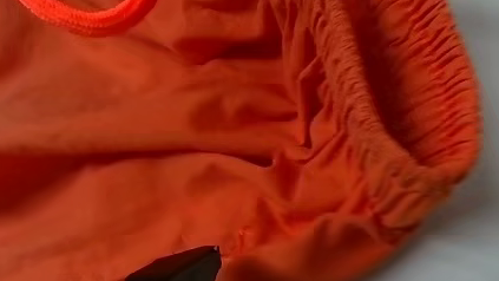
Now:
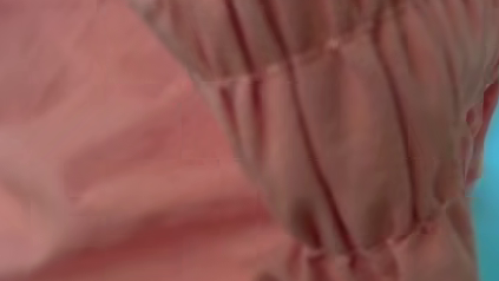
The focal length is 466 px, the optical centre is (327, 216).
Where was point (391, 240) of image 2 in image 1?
moved
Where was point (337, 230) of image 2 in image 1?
moved
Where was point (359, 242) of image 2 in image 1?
moved
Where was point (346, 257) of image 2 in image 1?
moved
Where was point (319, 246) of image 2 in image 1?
moved
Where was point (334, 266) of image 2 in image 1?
moved
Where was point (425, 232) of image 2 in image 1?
moved
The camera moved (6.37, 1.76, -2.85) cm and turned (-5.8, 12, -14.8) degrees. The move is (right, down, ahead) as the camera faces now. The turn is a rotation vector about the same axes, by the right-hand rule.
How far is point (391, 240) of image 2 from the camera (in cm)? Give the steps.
Same point in image 1: it moved, so can't triangulate
Depth ≈ 6.4 cm
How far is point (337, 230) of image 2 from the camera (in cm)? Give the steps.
Same point in image 1: it moved, so can't triangulate
Depth ≈ 6.4 cm
